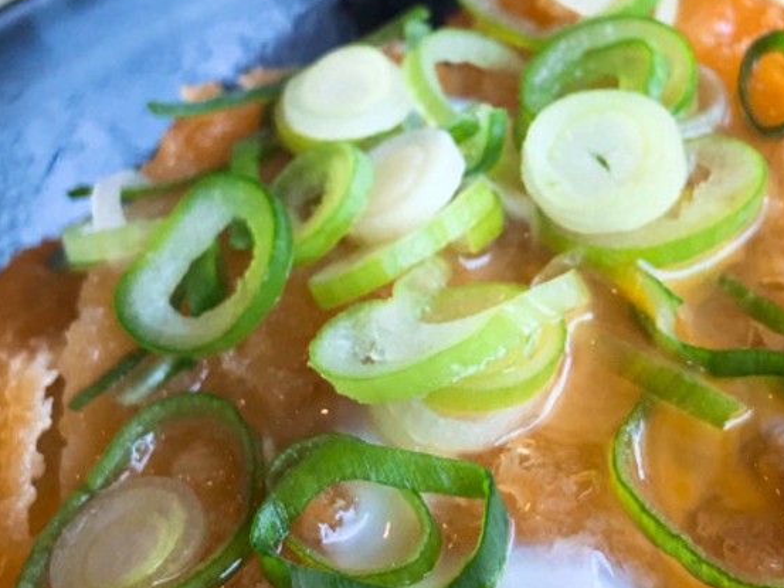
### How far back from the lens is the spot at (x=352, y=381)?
15.0 cm

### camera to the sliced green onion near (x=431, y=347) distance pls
15.2 cm

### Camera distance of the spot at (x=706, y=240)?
16.1 cm

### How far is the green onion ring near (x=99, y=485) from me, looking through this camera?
15.4 cm

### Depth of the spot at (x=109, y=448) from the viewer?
15.5 cm

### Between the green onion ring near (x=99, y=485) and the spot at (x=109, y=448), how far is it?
0.3 cm

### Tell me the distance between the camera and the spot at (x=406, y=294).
15.9 cm

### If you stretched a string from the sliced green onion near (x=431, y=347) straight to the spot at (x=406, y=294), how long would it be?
0.8 cm

